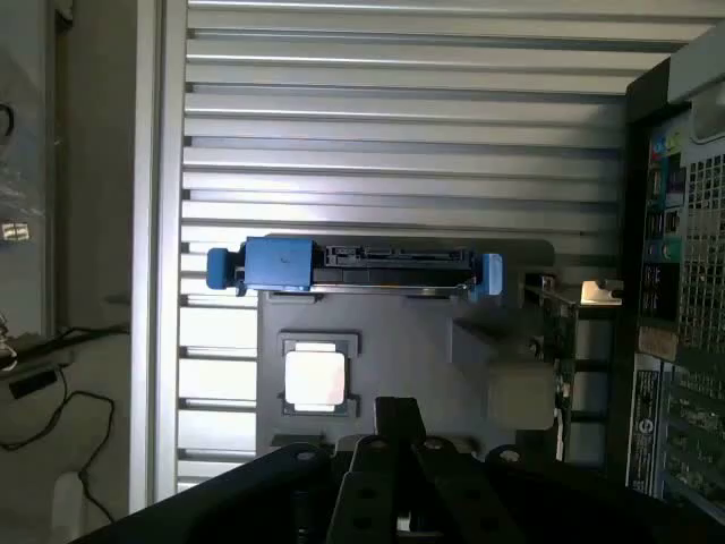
Operator: What's the camera's distance to the hard drive seen at (363, 266) in inches?
Robot: About 7.0in.
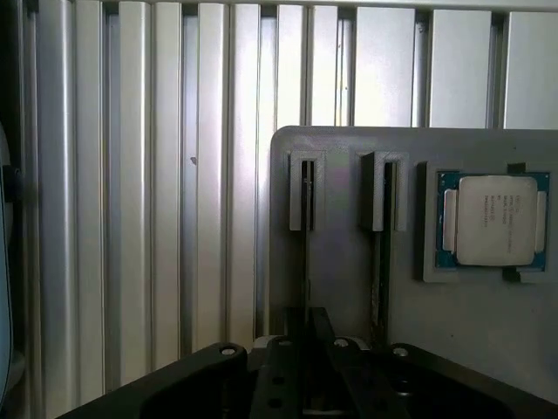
Operator: What's the camera's distance to the grey moulded parts fixture seen at (349, 262) in inches?
Robot: About 6.8in.
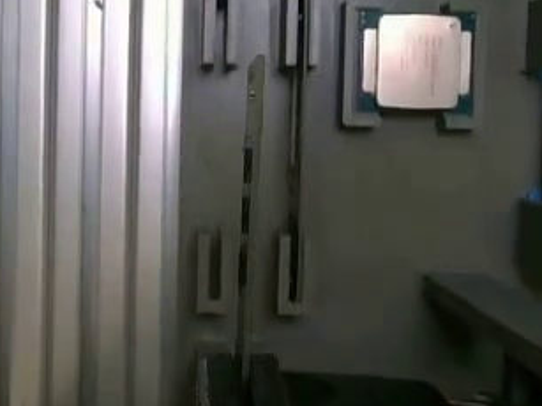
Operator: What's the camera's distance to the grey holder tray seen at (398, 244) in inches?
Robot: About 13.4in.
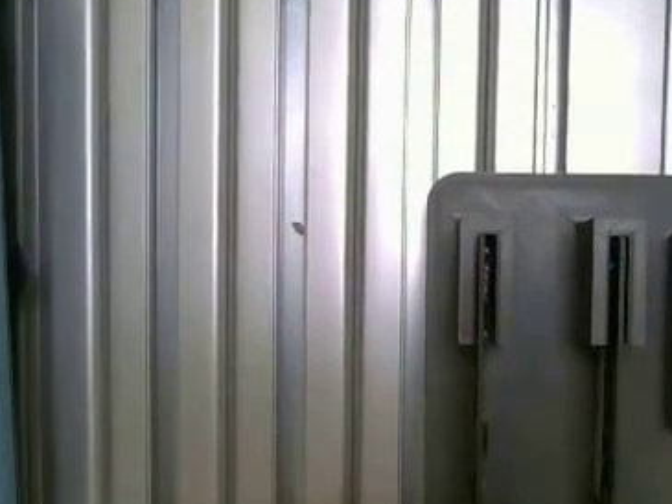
Operator: What's the camera's distance to the ram seen at (483, 403) in inches?
Robot: About 8.3in.
